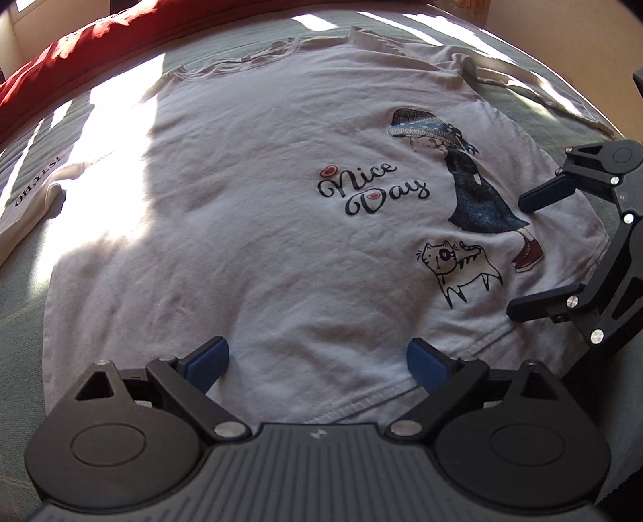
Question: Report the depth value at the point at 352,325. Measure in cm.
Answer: About 15.3 centimetres

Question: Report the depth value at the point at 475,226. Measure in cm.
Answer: About 18.3 centimetres

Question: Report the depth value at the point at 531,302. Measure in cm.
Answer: About 13.7 centimetres

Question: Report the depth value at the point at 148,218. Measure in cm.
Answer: About 19.5 centimetres

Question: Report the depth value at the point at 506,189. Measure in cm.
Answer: About 20.2 centimetres

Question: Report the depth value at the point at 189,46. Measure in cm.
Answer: About 43.0 centimetres

